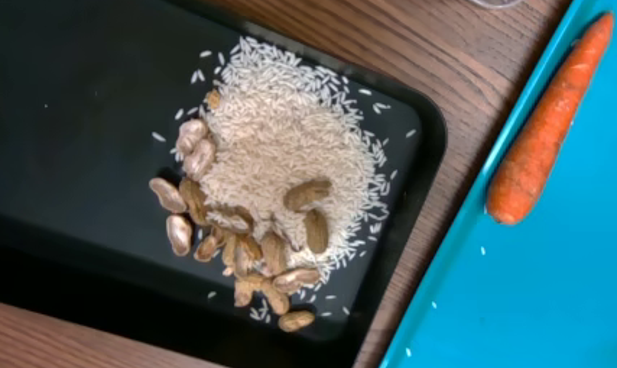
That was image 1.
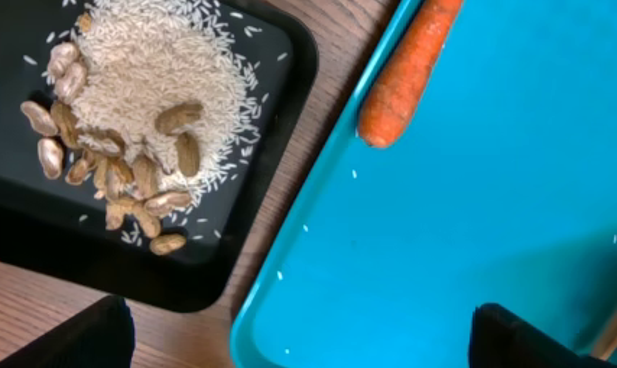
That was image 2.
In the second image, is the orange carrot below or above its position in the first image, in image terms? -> above
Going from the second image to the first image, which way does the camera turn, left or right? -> left
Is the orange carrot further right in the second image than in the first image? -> no
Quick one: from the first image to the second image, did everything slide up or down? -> up
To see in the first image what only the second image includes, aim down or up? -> down
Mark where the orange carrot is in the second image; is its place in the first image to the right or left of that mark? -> right
